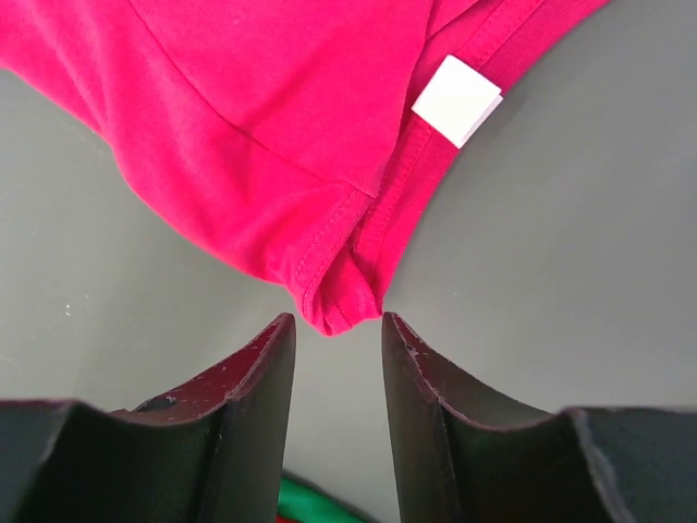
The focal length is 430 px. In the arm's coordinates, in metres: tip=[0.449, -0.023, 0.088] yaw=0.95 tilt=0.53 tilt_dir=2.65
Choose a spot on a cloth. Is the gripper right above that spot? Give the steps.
Cloth: at (257, 120)
Where the gripper would land: (348, 267)
Gap right in the image ≈ -0.040 m
Gap up in the image ≈ 0.066 m
Image right, in the arm's axes = (cos(yaw), sin(yaw)) = (cos(0.95), sin(0.95)) = (0.582, 0.813)
Image up, in the arm's axes = (-sin(yaw), cos(yaw)) = (-0.813, 0.582)
Move = gap right * image right + gap up * image up = -0.040 * (0.582, 0.813) + 0.066 * (-0.813, 0.582) = (-0.077, 0.006) m
Target = tip + move = (0.449, -0.023) + (-0.077, 0.006) = (0.372, -0.017) m
Distance to move = sqrt((-0.077)^2 + 0.006^2) = 0.077 m
Lined up (within 0.02 m)? 0.077 >= 0.02, so no
